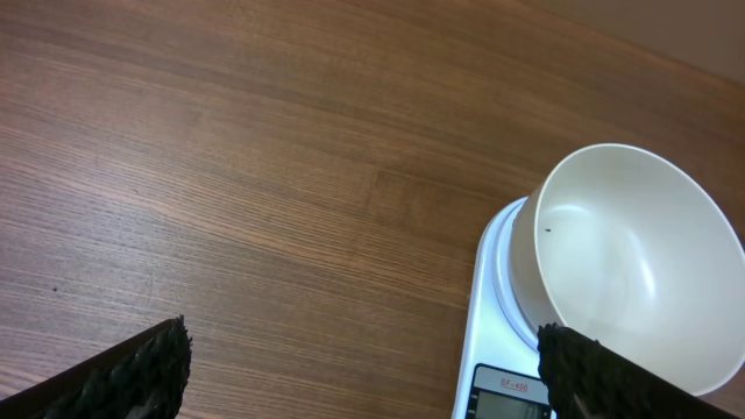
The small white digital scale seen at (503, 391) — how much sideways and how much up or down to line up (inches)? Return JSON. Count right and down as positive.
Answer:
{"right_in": 3.8, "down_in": 6.8}
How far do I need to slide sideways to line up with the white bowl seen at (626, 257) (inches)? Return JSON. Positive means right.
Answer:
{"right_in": 8.3}
